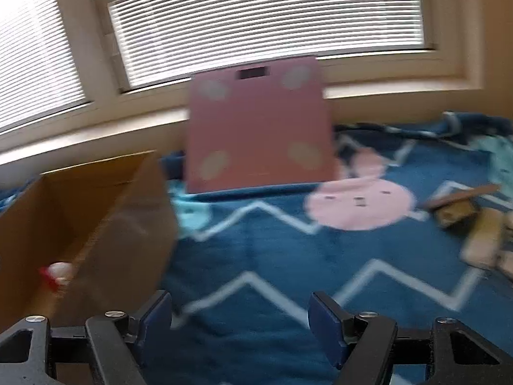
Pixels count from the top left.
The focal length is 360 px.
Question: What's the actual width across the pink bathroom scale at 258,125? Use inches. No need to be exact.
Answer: 10

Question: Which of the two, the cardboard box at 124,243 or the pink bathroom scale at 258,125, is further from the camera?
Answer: pink bathroom scale

